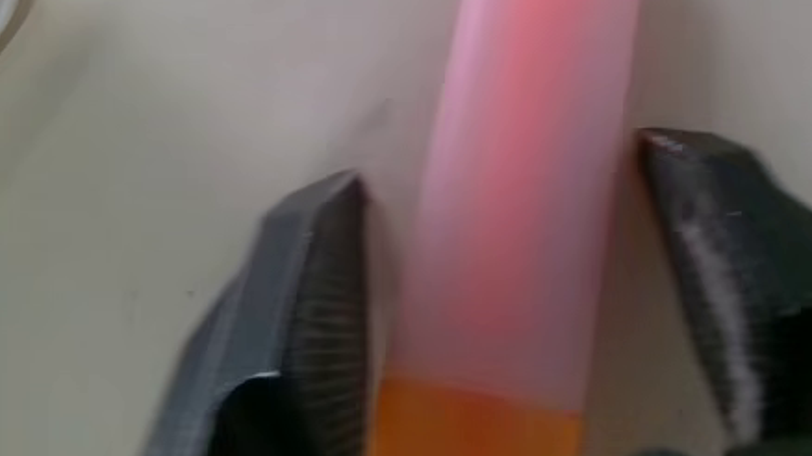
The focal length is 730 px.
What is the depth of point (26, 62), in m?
0.113
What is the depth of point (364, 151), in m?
0.104
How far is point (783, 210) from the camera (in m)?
0.075
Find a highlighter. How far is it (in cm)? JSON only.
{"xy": [540, 71], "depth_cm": 9.5}
